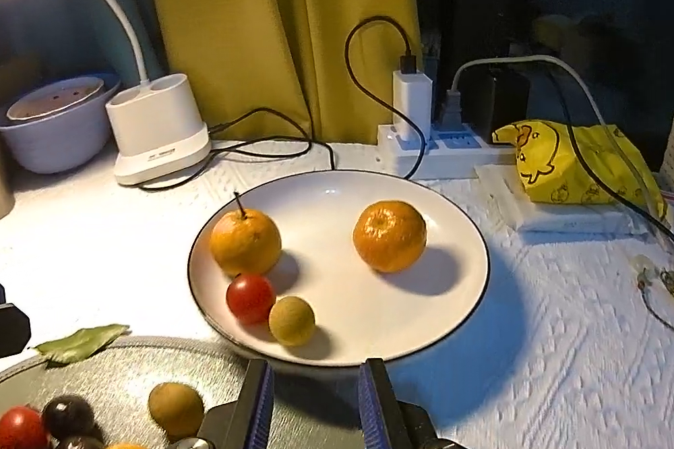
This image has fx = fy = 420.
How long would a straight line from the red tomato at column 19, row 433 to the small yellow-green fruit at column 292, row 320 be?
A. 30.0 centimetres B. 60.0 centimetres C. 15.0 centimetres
C. 15.0 centimetres
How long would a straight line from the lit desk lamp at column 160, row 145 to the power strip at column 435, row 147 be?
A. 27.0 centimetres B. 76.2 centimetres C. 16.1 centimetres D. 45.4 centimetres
A. 27.0 centimetres
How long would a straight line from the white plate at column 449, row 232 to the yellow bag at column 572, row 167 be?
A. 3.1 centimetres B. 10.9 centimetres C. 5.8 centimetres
B. 10.9 centimetres
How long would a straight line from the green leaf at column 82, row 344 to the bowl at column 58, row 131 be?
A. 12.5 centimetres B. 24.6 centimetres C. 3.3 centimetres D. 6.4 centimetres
B. 24.6 centimetres
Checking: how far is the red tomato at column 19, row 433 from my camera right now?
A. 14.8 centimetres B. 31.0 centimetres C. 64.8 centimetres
A. 14.8 centimetres
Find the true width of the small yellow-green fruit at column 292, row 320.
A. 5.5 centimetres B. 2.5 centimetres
B. 2.5 centimetres
